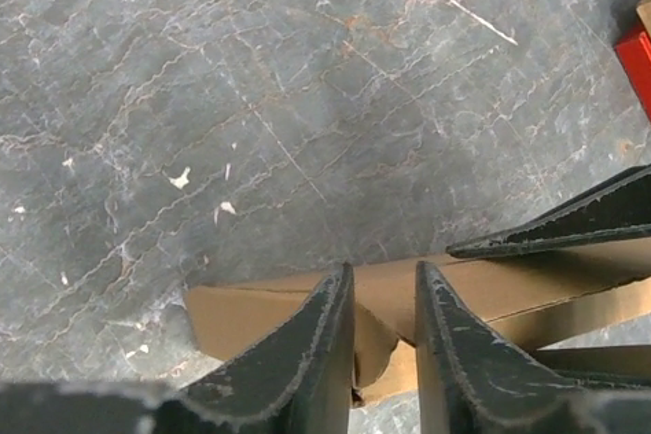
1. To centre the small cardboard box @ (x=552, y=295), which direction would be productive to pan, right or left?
right
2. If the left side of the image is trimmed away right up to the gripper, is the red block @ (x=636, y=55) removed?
no
